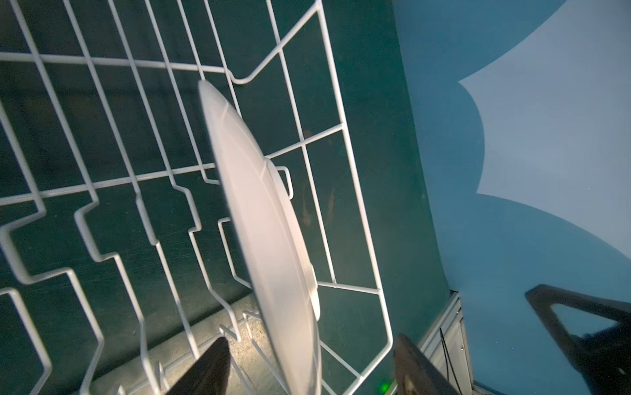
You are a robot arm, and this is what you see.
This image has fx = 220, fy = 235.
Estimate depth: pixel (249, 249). 0.068 m
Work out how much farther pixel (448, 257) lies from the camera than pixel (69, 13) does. 0.403 m
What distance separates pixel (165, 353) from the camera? 0.198 m
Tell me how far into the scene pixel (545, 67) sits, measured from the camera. 0.349 m
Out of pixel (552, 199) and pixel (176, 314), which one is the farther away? Pixel (552, 199)
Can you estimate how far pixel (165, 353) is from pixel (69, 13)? 0.253 m
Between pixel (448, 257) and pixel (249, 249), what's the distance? 0.616 m
